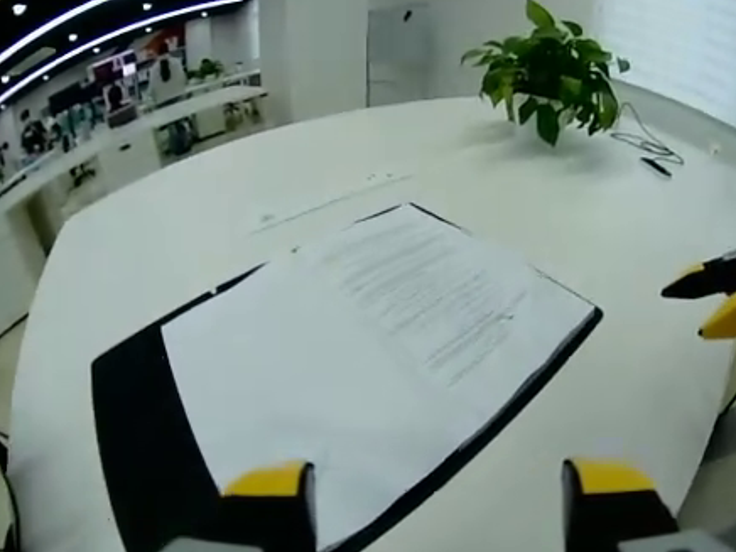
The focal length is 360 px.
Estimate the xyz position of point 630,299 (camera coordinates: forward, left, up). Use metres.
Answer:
(0.328, -0.299, -0.023)

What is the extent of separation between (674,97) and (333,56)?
8.275 ft

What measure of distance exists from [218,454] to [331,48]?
9.869 feet

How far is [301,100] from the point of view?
2.605 m

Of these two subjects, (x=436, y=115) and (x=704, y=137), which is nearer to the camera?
(x=436, y=115)

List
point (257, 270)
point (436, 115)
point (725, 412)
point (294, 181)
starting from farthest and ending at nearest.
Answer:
point (436, 115) → point (294, 181) → point (257, 270) → point (725, 412)

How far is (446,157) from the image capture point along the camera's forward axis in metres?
0.695

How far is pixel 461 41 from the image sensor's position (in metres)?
2.409

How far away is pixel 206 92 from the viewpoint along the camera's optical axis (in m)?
4.150

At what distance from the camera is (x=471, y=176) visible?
61.0cm

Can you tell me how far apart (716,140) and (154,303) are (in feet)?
8.563

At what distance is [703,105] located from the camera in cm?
122.2

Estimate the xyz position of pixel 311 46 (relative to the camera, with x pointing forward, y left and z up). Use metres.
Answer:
(2.371, 0.532, 1.797)

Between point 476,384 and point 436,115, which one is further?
point 436,115

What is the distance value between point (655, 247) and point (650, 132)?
4.212ft

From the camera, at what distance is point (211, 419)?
10.26 inches

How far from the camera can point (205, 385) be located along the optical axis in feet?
0.947

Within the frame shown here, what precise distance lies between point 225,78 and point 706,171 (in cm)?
558.4

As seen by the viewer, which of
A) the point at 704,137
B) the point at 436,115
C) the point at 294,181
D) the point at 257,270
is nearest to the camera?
the point at 257,270

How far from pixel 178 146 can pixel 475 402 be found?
4773 millimetres

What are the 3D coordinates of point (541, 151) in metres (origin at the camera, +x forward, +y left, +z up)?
(0.742, -0.398, 0.309)

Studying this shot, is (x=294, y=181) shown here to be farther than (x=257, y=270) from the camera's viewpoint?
Yes

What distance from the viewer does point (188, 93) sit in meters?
3.677
